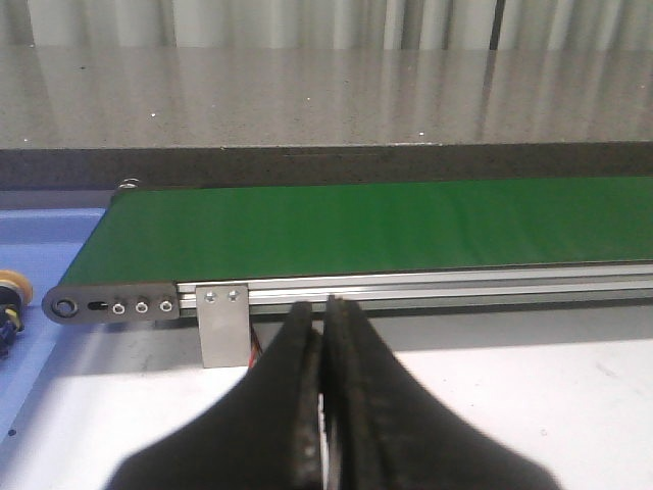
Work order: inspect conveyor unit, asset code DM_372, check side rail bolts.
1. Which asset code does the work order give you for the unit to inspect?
DM_372
2. Is the spot at (46, 230) less than 200 millimetres from the camera? Answer yes or no.
no
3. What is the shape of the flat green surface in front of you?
A long rectangle
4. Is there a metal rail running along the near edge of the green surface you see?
Yes, there is
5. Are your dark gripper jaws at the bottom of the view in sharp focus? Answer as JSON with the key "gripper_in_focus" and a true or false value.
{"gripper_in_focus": false}
